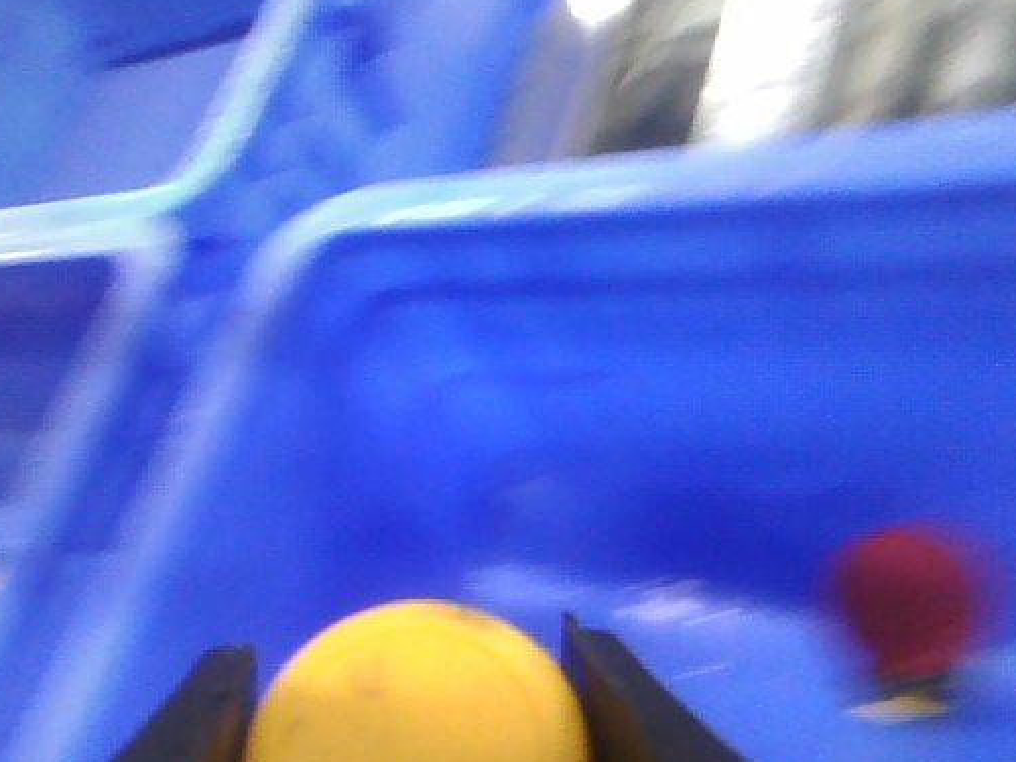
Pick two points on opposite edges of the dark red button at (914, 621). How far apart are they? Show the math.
Real size ≈ 5.2 cm
Edges: (903, 527), (926, 715)
Size in the image = √((926 − 903)² + (715 − 527)²) = 189 px
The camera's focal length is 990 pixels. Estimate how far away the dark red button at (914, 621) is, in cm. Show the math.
Depth = focal length × real size / size in the image = 990 × 5.2 / 189 = 27.2 cm
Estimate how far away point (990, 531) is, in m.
0.27
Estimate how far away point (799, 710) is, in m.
0.29
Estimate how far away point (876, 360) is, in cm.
23.0
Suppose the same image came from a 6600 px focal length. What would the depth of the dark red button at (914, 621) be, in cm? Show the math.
Depth = focal length × real size / size in the image = 6600 × 5.2 / 189 = 181.6 cm
